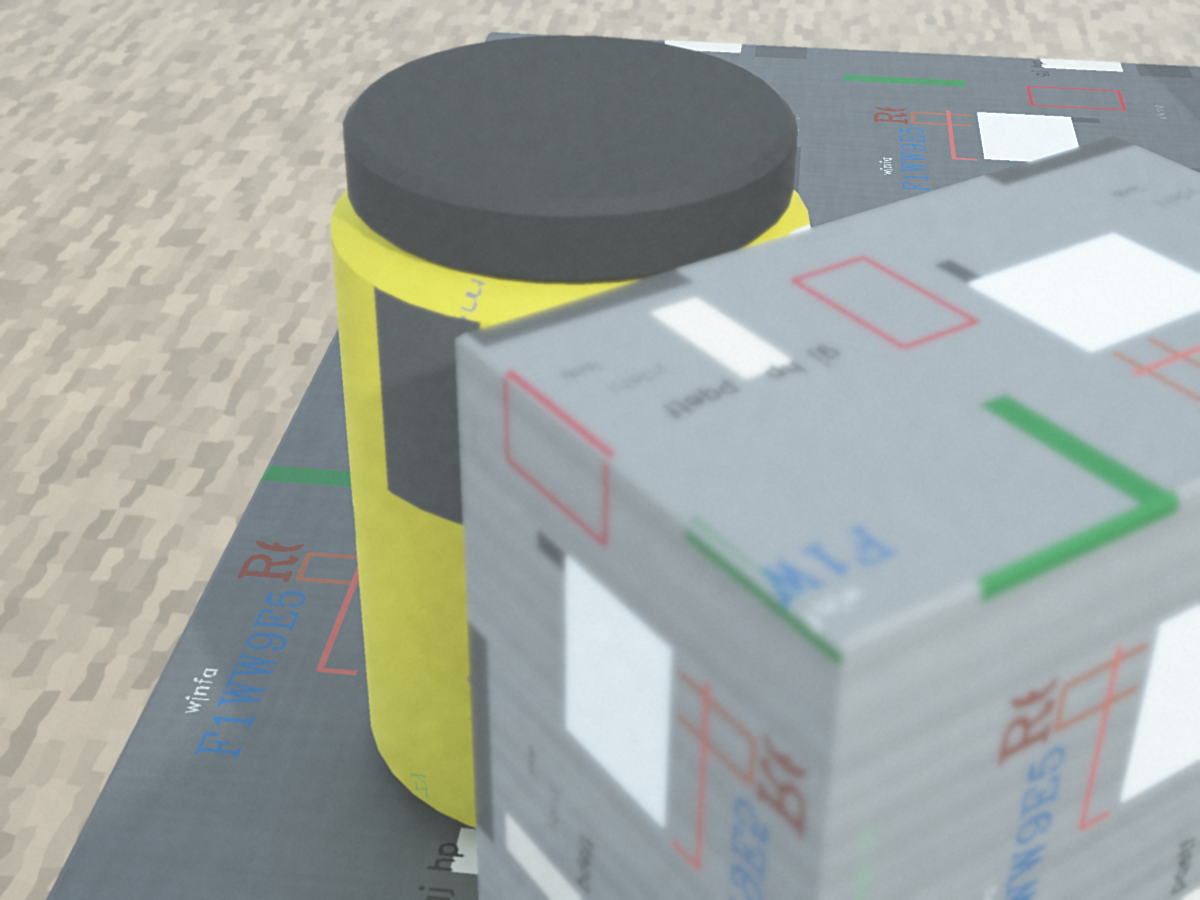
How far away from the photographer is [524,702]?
7.56 inches

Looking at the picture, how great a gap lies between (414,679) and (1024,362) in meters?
0.18

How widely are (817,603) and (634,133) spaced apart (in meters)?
0.17

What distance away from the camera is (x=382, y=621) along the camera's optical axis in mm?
335

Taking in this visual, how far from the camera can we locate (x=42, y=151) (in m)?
3.01

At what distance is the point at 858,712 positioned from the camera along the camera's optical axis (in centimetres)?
14.2

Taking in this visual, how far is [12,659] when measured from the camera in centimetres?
186.9

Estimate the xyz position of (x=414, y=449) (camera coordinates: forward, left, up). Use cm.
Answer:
(30.2, 3.2, 0.0)

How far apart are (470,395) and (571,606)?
0.02 m

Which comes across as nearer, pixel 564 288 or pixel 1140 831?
pixel 1140 831

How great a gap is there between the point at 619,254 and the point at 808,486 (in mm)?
127

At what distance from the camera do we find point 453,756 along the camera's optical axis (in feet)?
1.10

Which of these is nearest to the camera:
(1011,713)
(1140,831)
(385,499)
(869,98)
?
(1011,713)

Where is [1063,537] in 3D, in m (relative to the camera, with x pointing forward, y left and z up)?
(0.149, -0.039, -0.007)

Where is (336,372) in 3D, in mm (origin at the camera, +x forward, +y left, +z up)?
(504, 75, 22)

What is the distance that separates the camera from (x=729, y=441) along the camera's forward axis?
16.2 centimetres

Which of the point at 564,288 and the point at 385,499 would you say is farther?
the point at 385,499

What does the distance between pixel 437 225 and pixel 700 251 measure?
0.04m

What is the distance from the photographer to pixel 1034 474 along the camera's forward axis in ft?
0.52

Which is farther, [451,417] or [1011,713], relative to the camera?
[451,417]

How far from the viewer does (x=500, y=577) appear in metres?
0.19

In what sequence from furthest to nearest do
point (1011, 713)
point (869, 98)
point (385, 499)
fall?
point (869, 98), point (385, 499), point (1011, 713)

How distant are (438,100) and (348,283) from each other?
0.119 feet
